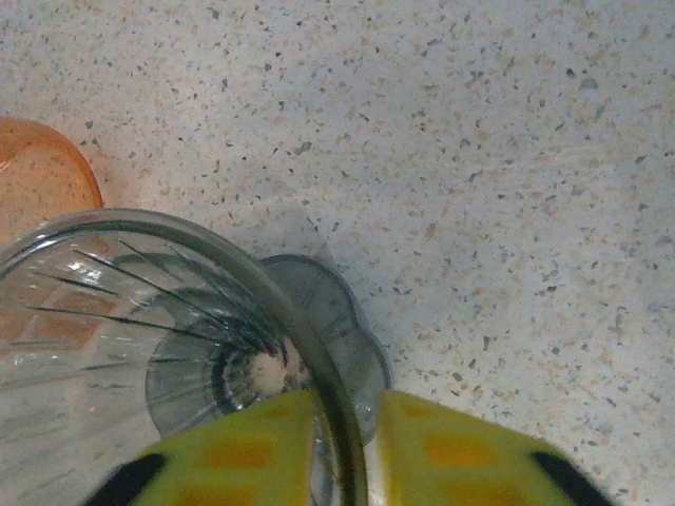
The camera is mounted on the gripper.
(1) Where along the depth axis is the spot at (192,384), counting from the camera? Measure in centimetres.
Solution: about 15.7 cm
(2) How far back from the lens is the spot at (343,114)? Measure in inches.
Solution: about 6.2 in
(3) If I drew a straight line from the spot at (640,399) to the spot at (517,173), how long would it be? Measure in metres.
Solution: about 0.082 m
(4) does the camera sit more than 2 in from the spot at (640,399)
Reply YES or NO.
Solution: YES
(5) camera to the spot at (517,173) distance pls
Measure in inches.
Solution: about 5.5 in
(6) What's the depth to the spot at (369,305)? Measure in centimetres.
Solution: about 15.3 cm
